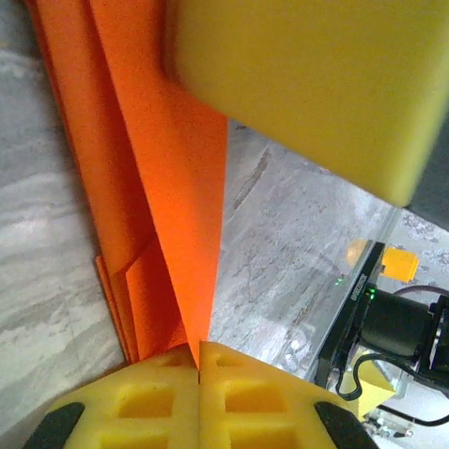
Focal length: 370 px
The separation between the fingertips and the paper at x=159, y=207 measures 1.8 in.
